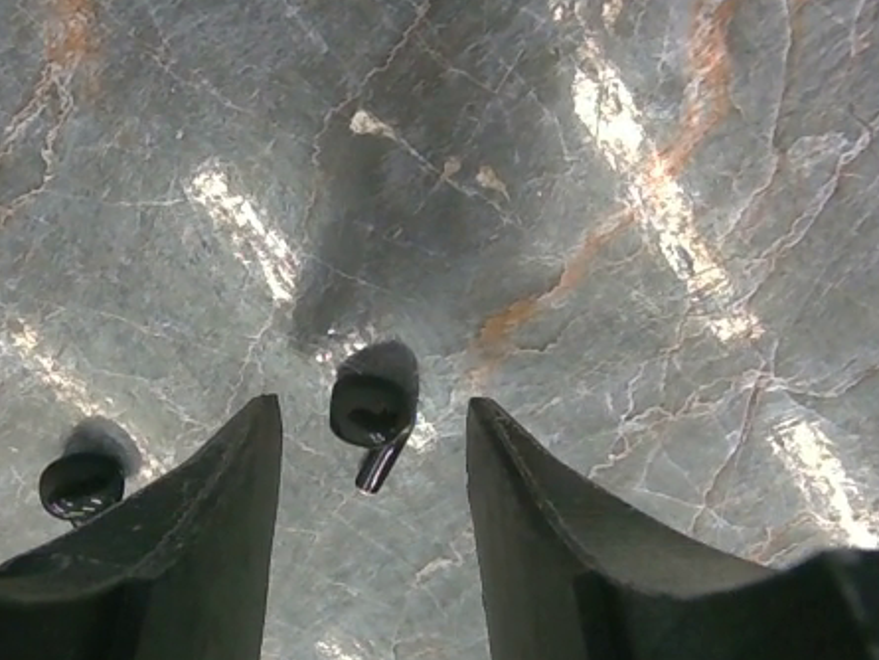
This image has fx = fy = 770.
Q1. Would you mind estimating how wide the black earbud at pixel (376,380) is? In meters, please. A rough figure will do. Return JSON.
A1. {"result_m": 0.02}

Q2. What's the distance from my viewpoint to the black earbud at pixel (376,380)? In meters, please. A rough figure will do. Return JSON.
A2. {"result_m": 0.16}

